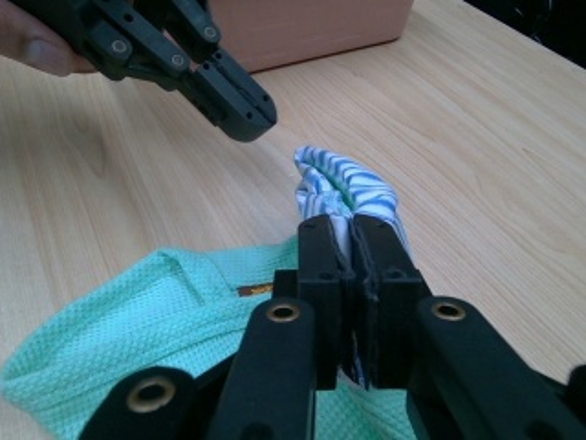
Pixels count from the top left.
**How far away from the viewer does the spot at (127, 50) sit?**
About 0.160m.

**Need the camera-distance difference: the spot at (550, 167) minus the green knit at (149, 321).**
About 0.108m.

**Looking at this photo, what's the depth of the spot at (110, 134)?**
About 0.282m.

